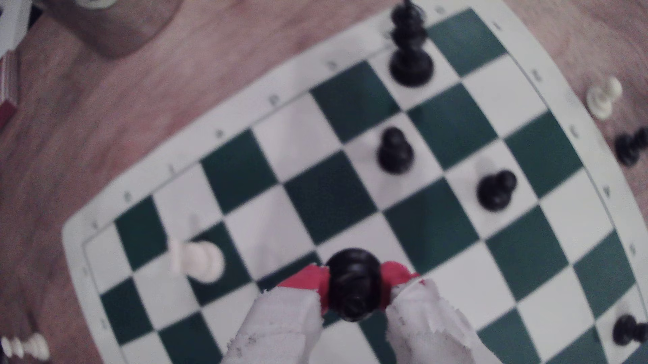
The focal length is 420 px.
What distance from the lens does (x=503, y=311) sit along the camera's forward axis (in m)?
0.184

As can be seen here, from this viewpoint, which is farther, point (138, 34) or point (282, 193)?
point (138, 34)

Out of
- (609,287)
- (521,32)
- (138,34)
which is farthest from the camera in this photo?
(138,34)

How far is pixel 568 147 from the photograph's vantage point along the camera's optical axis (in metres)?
0.193

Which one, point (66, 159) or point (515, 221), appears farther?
point (66, 159)

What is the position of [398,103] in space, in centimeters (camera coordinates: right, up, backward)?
(3.0, 4.6, -21.3)

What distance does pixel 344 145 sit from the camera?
21.3cm

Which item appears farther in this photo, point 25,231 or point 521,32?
point 25,231

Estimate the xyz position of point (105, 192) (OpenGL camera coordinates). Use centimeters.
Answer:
(-15.4, -0.1, -23.4)

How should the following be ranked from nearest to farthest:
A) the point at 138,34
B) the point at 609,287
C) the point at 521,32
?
the point at 609,287
the point at 521,32
the point at 138,34

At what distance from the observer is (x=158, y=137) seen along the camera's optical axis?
0.771 ft

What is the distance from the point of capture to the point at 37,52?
293mm

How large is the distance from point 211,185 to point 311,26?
0.110m

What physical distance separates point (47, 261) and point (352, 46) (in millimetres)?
270

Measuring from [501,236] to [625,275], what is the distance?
8.5 cm

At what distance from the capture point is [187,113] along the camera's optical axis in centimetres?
23.4

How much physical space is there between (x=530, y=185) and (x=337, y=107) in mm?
110

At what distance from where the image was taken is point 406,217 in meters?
0.201

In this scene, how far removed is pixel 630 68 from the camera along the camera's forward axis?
194mm

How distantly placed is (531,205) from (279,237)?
5.11 inches

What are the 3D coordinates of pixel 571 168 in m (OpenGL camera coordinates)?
(0.123, 0.012, -0.191)

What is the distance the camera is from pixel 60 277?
0.757 ft

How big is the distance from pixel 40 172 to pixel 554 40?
0.389m
